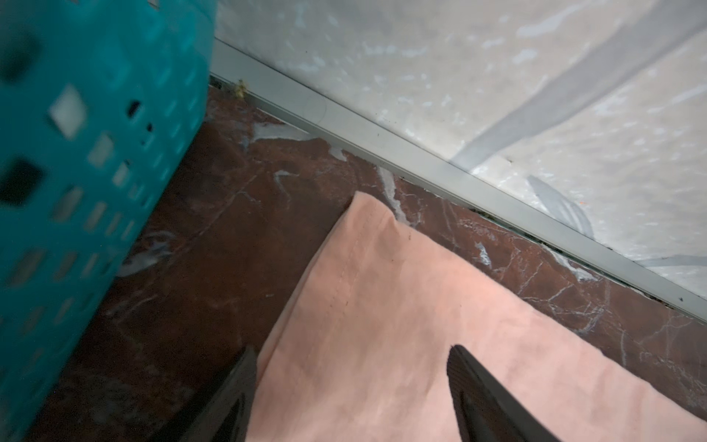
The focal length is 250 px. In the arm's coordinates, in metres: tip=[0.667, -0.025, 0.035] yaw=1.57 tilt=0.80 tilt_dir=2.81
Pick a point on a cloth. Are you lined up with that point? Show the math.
Cloth: pixel (389, 300)
Going straight down, the gripper lands at: (337, 354)
Gap right in the picture ≈ 0.025 m
Gap up in the picture ≈ 0.021 m
Picture right, in the arm's axes = (cos(yaw), sin(yaw)) = (cos(1.57), sin(1.57)) = (0.001, 1.000)
Picture up, in the arm's axes = (-sin(yaw), cos(yaw)) = (-1.000, 0.001)
Move = gap right × picture right + gap up × picture up = 0.025 × (0.001, 1.000) + 0.021 × (-1.000, 0.001) = (-0.021, 0.025) m
New position = tip + move = (0.667, -0.025) + (-0.021, 0.025) = (0.646, 0.000) m
Length of the move = √((-0.021)² + 0.025²) = 0.033 m
Lined up (within 0.02 m)? 0.033 ≥ 0.02, so no
